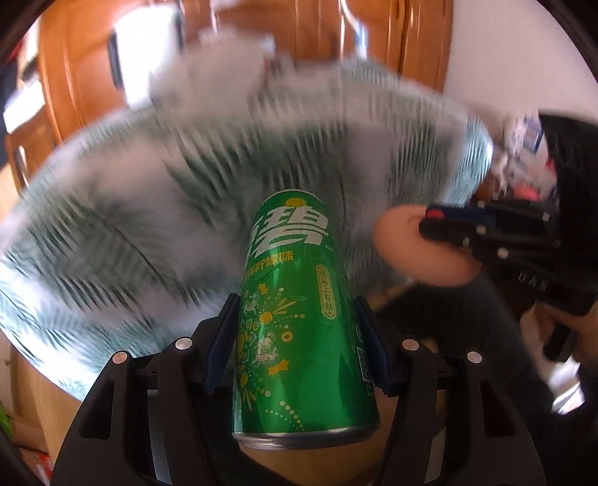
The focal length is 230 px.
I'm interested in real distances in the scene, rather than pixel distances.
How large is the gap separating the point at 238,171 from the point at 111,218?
0.311ft

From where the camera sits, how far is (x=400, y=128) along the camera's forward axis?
184 mm

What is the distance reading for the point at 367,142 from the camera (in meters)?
0.18

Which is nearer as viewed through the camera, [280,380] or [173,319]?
[280,380]

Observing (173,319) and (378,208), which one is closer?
(173,319)

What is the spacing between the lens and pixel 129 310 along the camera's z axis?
179 mm

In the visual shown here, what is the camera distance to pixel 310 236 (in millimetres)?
112

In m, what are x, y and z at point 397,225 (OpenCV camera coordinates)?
(0.074, -0.014, 0.158)

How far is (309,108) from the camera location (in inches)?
6.38

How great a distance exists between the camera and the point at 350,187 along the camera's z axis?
210mm

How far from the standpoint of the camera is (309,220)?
122 millimetres

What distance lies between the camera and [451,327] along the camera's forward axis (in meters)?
0.36

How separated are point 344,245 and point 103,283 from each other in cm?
26.0

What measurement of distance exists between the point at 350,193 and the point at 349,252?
98mm

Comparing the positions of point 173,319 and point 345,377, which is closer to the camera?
point 345,377

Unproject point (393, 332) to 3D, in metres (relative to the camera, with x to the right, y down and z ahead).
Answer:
(0.039, 0.035, 0.082)

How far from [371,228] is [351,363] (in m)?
0.23

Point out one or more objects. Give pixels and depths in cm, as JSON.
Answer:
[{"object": "tall green metal can", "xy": [299, 318], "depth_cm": 7.8}, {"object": "bench", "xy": [131, 209], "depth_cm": 12.2}]
